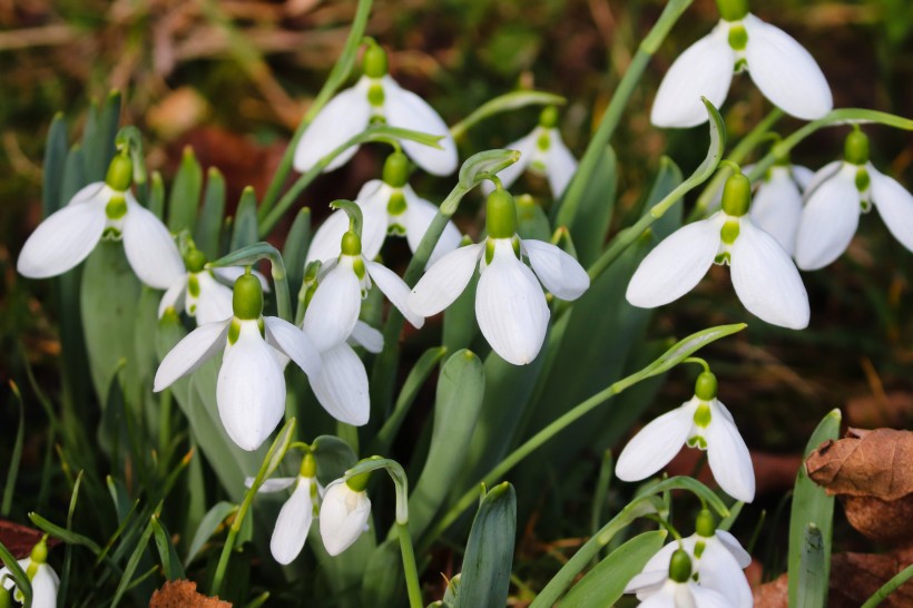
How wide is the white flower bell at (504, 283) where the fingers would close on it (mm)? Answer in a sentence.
A grasp on the white flower bell at (504, 283) requires a jaw opening of about 30 millimetres.

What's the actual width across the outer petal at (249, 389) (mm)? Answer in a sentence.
The span of the outer petal at (249, 389) from edge to edge is 13 millimetres.

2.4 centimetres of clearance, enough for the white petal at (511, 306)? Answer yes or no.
Yes

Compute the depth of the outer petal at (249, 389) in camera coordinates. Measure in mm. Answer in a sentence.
Looking through the camera, the outer petal at (249, 389) is about 330 millimetres away.

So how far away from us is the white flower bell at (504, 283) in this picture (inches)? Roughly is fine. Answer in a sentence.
The depth of the white flower bell at (504, 283) is 13 inches.

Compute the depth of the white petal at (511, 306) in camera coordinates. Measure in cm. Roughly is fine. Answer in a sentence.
Measured from the camera, the white petal at (511, 306) is 34 centimetres away.

